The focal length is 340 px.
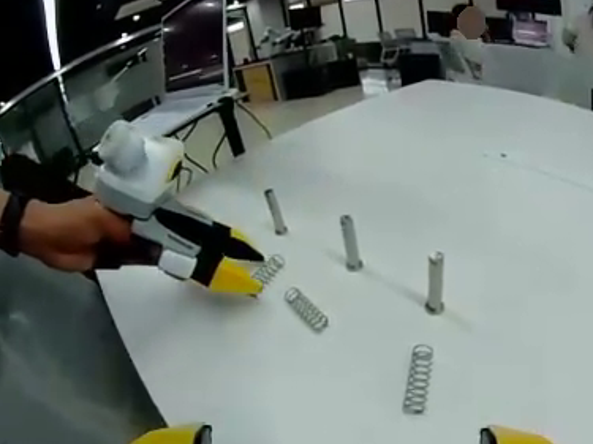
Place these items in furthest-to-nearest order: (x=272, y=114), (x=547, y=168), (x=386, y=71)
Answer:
(x=386, y=71) → (x=272, y=114) → (x=547, y=168)

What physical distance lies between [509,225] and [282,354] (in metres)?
0.287

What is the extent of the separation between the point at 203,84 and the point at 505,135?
24.14 inches

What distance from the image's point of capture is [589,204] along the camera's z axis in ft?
1.067

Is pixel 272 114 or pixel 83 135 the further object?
pixel 83 135

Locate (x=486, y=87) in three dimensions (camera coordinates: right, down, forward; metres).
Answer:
(0.610, -0.489, 0.942)

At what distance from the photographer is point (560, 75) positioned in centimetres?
89.8

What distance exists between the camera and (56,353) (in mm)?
278

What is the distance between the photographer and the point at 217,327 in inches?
12.08

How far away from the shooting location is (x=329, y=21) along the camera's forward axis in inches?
203.62

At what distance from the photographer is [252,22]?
17.285ft

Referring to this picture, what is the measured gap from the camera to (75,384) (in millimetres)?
261

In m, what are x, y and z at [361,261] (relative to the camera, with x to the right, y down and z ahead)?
(0.064, 0.039, 0.328)

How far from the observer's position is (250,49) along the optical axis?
5351 mm

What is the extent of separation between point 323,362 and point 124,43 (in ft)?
21.854

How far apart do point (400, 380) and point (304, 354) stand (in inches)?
3.21

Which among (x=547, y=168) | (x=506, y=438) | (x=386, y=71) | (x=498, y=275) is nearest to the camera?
(x=506, y=438)

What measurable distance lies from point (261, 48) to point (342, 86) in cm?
156.5

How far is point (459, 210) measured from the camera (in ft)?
1.215

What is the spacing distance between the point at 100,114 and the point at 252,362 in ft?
20.735

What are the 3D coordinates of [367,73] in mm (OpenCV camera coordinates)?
(1086, -2520, 5123)

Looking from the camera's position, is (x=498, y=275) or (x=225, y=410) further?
(x=498, y=275)

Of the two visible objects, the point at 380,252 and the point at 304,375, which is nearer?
the point at 304,375
